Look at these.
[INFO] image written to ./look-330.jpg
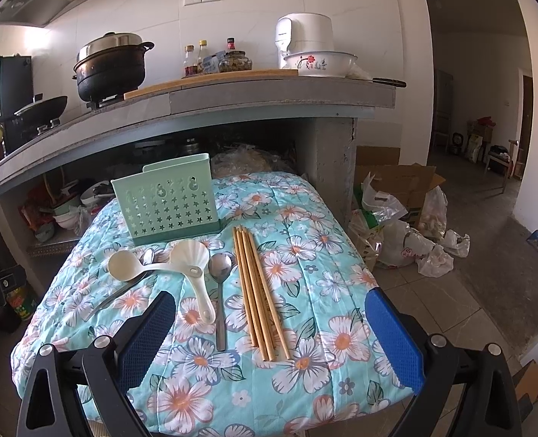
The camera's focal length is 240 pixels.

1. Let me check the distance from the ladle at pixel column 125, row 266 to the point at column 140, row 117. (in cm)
36.6 centimeters
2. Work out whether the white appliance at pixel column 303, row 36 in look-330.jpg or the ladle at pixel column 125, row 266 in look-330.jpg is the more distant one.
the white appliance
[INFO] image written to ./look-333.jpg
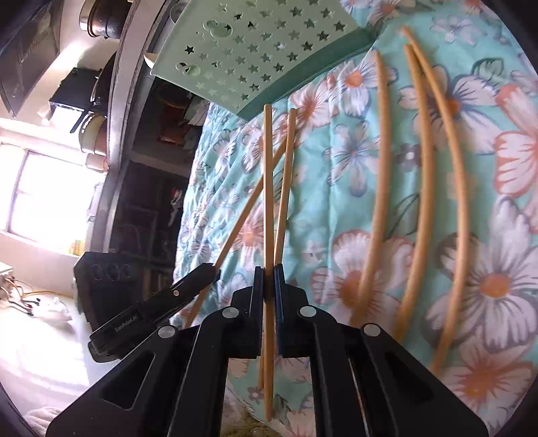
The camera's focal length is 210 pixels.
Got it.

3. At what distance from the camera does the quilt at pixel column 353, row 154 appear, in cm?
11.7 centimeters
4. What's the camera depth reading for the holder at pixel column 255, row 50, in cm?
14.2 centimeters
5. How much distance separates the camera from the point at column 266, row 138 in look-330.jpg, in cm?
102.9 centimeters
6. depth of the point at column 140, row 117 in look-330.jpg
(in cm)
47.9 centimeters
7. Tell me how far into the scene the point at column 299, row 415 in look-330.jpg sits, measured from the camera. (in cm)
15.6 centimeters
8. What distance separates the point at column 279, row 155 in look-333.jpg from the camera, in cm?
17.5 centimeters
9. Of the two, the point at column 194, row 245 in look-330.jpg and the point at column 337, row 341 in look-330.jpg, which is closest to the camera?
the point at column 337, row 341 in look-330.jpg
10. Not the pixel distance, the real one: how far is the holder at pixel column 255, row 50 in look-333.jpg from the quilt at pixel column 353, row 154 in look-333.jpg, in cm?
13.5 centimeters
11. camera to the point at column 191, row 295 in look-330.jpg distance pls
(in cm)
30.1 centimeters
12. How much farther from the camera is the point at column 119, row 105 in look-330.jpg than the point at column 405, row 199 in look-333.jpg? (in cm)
36.1 centimeters
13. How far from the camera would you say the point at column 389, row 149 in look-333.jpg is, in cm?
9.6 centimeters
